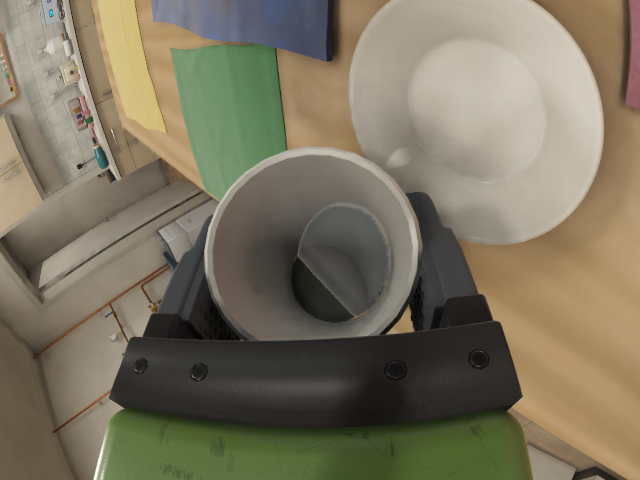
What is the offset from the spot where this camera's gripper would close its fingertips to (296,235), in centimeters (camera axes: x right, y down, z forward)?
(-1.3, -0.2, 3.8)

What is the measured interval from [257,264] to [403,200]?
7.3 cm

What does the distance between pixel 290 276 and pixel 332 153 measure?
10.1cm

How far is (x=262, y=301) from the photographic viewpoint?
13.0 centimetres

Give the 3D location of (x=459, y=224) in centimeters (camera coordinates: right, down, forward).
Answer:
(6.3, -0.7, 13.4)

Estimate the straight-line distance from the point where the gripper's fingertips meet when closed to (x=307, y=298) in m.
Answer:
0.06

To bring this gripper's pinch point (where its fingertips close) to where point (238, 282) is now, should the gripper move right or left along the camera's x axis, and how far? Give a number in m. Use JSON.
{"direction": "left", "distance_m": 0.031}

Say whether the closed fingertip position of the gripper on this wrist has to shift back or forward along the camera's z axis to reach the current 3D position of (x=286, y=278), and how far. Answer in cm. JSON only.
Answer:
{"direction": "forward", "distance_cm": 4.8}

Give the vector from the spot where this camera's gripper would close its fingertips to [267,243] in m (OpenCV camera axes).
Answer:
(-0.024, 0.002, 0.014)

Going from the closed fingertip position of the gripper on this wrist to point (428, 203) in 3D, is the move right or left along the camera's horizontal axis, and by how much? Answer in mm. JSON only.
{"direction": "right", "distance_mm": 38}

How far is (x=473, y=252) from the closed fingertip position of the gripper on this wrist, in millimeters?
90

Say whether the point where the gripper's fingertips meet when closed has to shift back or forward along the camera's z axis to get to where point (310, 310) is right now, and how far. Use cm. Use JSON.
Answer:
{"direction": "forward", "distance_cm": 5.1}

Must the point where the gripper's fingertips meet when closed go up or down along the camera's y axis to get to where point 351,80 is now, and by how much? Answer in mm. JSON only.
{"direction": "up", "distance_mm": 71}

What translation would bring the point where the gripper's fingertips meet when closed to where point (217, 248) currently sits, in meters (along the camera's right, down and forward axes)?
(-0.035, 0.004, -0.028)

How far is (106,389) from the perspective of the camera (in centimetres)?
196.9

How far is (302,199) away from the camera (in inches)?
5.37

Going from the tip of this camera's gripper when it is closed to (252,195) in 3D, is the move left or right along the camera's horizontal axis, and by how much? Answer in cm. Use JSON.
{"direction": "left", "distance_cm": 2.5}

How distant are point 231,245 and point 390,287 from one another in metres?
0.06

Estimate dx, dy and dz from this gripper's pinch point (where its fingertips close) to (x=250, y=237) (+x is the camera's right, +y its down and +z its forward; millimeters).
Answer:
(-28, 0, -4)

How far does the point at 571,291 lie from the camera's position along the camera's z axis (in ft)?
0.40
